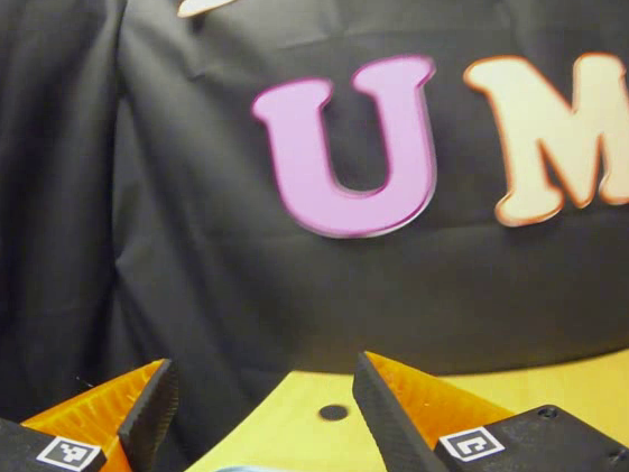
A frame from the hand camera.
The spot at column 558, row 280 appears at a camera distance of 0.47 m.
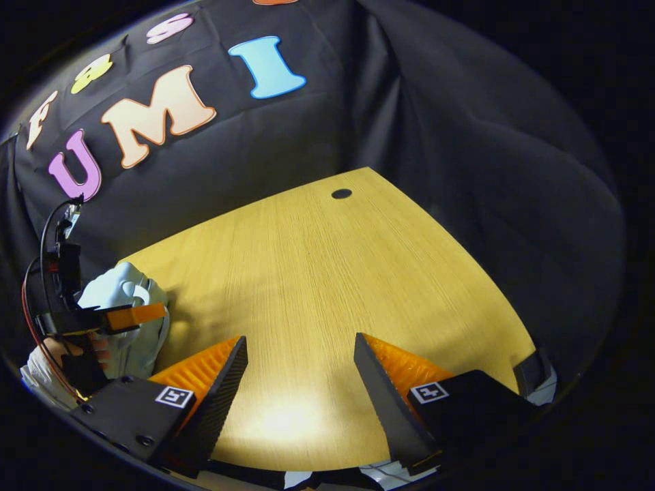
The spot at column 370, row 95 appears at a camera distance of 0.52 m.
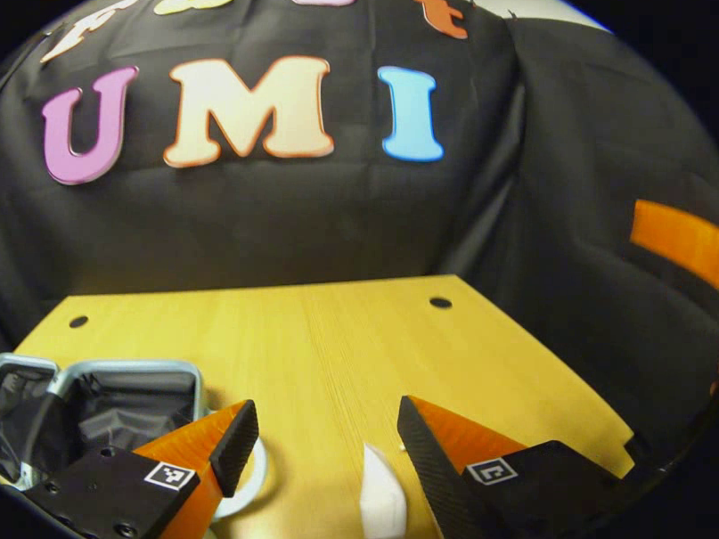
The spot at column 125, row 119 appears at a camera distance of 0.37 m.
